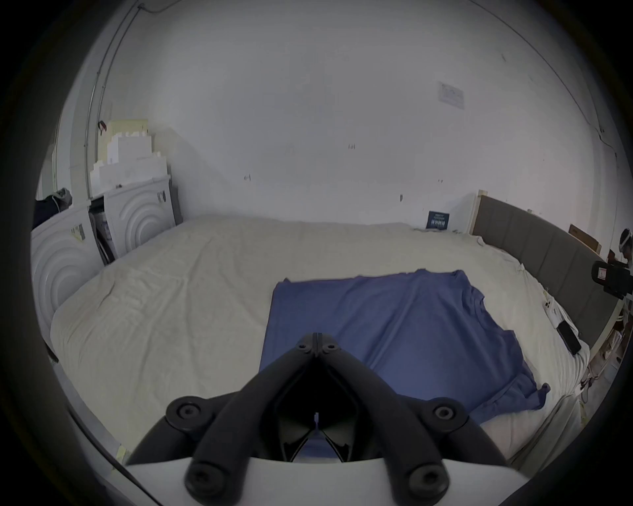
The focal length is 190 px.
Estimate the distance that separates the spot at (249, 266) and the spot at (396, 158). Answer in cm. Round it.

Around 101 cm.

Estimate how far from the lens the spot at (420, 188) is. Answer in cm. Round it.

Around 104 cm.

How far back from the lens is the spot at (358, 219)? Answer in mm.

Around 1160 mm.

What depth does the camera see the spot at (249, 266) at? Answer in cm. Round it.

Around 59 cm.

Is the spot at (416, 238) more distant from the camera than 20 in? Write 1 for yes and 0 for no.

1

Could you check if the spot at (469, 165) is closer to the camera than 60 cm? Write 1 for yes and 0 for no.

0

